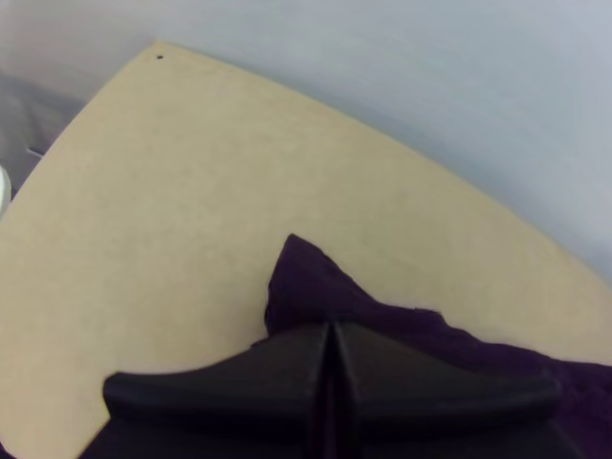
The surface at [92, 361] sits 6.6 inches from the camera.
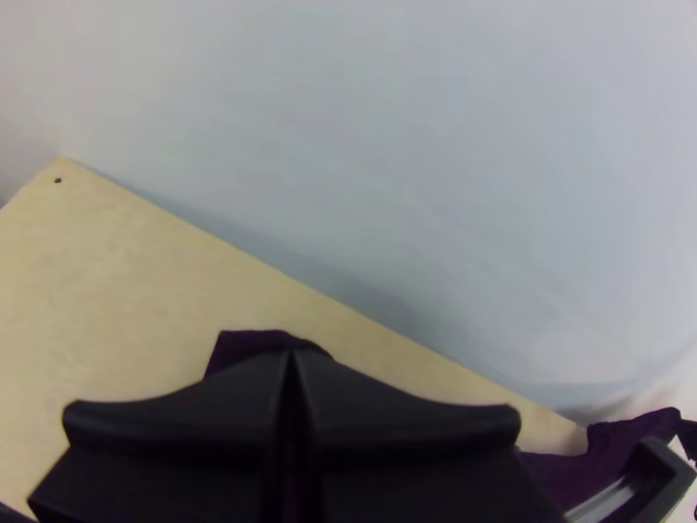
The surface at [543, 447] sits 12.0 inches from the camera.
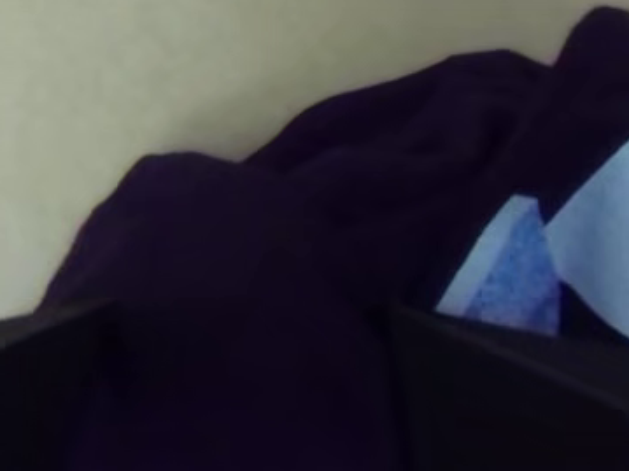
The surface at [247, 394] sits 4.7 inches from the camera.
